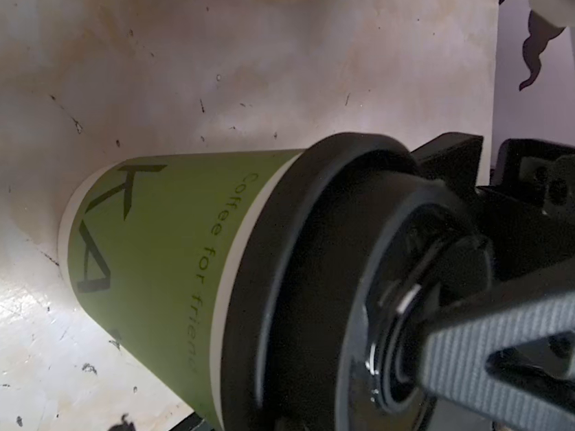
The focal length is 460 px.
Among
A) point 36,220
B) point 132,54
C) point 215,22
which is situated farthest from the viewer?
point 215,22

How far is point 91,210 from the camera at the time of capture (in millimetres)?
149

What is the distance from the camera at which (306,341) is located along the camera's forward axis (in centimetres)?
9.8

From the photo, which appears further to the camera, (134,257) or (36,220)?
(36,220)

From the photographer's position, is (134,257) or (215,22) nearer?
(134,257)

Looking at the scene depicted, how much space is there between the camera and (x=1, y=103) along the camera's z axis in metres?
0.138

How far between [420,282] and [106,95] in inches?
5.07

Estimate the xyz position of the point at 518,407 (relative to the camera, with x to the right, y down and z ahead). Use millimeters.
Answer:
(50, 40, 118)

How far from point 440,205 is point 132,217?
0.084m

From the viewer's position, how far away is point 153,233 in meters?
0.125

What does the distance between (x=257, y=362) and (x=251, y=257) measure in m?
0.020

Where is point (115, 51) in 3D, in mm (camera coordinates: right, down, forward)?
(-69, -62, 171)

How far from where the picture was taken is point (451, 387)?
11.5 centimetres

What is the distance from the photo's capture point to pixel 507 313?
111 mm

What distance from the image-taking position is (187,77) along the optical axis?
20.4 centimetres

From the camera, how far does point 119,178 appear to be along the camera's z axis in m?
0.151

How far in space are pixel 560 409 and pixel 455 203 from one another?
48 millimetres

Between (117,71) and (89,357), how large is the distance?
110 millimetres

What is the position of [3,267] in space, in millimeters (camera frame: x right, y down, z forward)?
(-100, 17, 147)

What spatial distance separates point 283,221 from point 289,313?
0.018 metres

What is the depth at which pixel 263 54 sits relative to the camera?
245mm

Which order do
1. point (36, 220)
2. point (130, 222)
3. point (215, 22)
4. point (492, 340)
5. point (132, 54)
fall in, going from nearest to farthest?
point (492, 340) < point (130, 222) < point (36, 220) < point (132, 54) < point (215, 22)

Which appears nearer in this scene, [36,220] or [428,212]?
[428,212]
